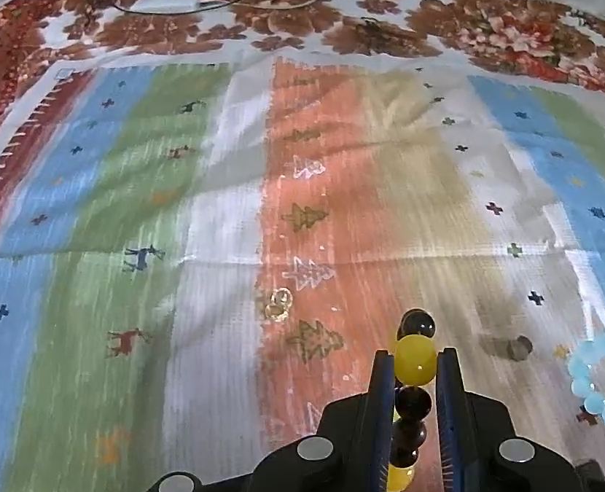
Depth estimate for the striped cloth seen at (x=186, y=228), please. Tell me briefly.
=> Estimated at 16 inches.
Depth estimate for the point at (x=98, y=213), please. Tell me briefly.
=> Estimated at 16 inches.
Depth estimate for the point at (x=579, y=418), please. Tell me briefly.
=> Estimated at 10 inches.
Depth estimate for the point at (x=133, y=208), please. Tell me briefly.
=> Estimated at 16 inches.
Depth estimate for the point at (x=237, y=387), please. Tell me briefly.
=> Estimated at 11 inches.
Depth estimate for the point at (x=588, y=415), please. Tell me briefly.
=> Estimated at 10 inches.
